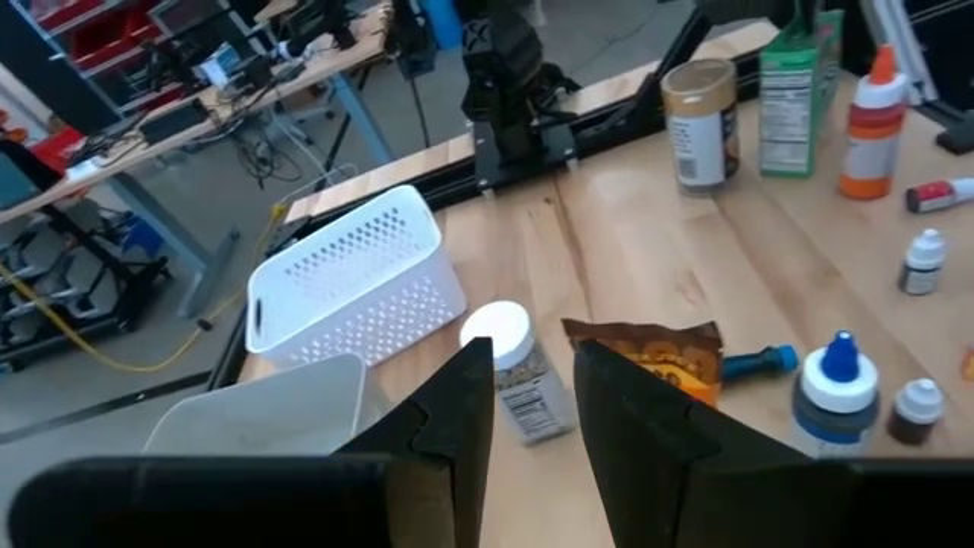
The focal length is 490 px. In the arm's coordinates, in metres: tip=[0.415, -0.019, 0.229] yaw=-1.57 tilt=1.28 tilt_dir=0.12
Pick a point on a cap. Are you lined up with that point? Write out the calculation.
Cap: at (921, 396)
Where the gripper would land if lowered straight down: below the picture
Gap right in the picture ≈ 0.153 m
Gap up in the picture ≈ 0.087 m
Picture right, in the arm's axes = (cos(yaw), sin(yaw)) = (cos(-1.57), sin(-1.57)) = (0.001, -1.000)
Picture up, in the arm's axes = (-sin(yaw), cos(yaw)) = (1.000, 0.001)
Move = gap right × picture right + gap up × picture up = 0.153 × (0.001, -1.000) + 0.087 × (1.000, 0.001) = (0.087, -0.153) m
Target = tip + move = (0.415, -0.019) + (0.087, -0.153) = (0.502, -0.172) m
Distance to move = √(0.087² + (-0.153)²) = 0.176 m
Lined up (within 0.02 m)? 0.176 ≥ 0.02, so no
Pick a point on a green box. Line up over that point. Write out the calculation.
Green box: at (799, 55)
Where the gripper would land if lowered straight down: below the picture
Gap right in the picture ≈ 0.208 m
Gap up in the picture ≈ 0.331 m
Picture right, in the arm's axes = (cos(yaw), sin(yaw)) = (cos(-1.57), sin(-1.57)) = (0.001, -1.000)
Picture up, in the arm's axes = (-sin(yaw), cos(yaw)) = (1.000, 0.001)
Move = gap right × picture right + gap up × picture up = 0.208 × (0.001, -1.000) + 0.331 × (1.000, 0.001) = (0.331, -0.208) m
Target = tip + move = (0.415, -0.019) + (0.331, -0.208) = (0.746, -0.227) m
Distance to move = √(0.331² + (-0.208)²) = 0.391 m
Already lined up (within 0.02 m)? 0.391 ≥ 0.02, so no
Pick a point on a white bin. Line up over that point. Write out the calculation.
White bin: at (292, 413)
Where the gripper would land if lowered straight down: below the picture
Gap right in the picture ≈ -0.264 m
Gap up in the picture ≈ 0.186 m
Picture right, in the arm's axes = (cos(yaw), sin(yaw)) = (cos(-1.57), sin(-1.57)) = (0.001, -1.000)
Picture up, in the arm's axes = (-sin(yaw), cos(yaw)) = (1.000, 0.001)
Move = gap right × picture right + gap up × picture up = -0.264 × (0.001, -1.000) + 0.186 × (1.000, 0.001) = (0.186, 0.264) m
Target = tip + move = (0.415, -0.019) + (0.186, 0.264) = (0.601, 0.245) m
Distance to move = √(0.186² + 0.264²) = 0.323 m
Already lined up (within 0.02 m)? 0.323 ≥ 0.02, so no
